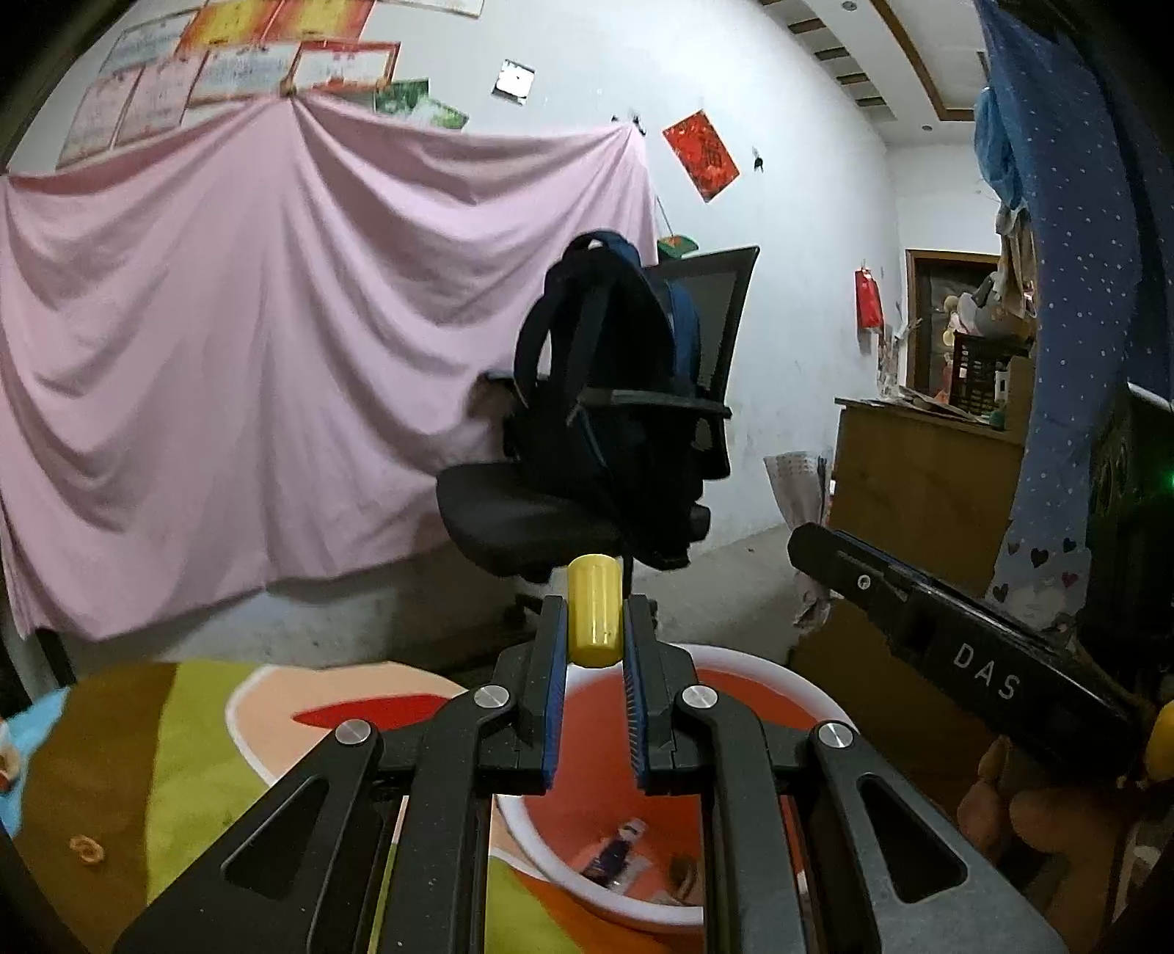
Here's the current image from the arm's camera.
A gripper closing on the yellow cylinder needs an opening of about 1.4 cm.
